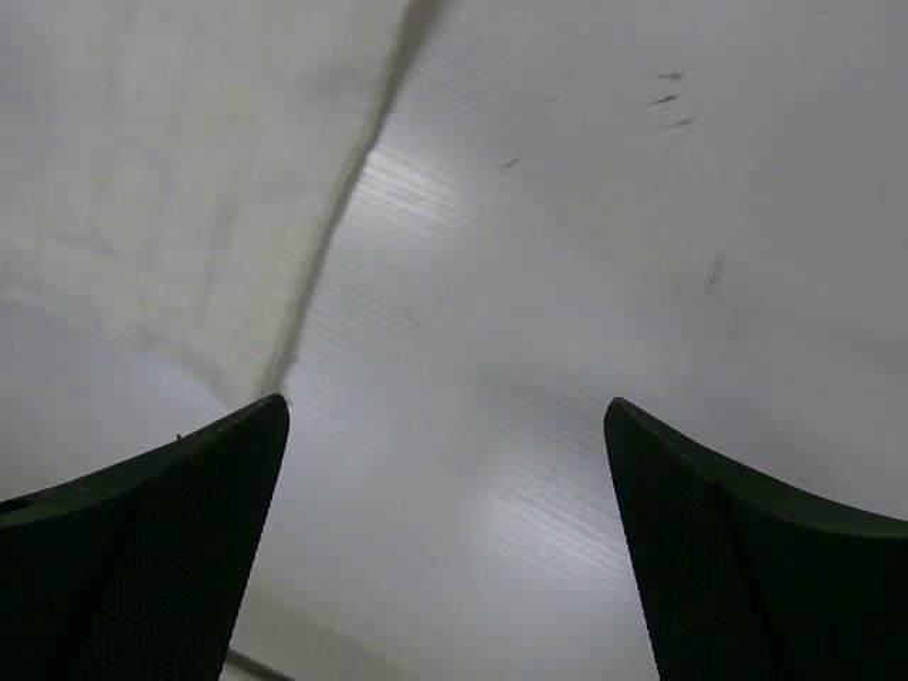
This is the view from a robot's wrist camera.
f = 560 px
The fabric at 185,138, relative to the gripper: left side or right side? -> left
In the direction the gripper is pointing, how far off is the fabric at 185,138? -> about 19.4 centimeters
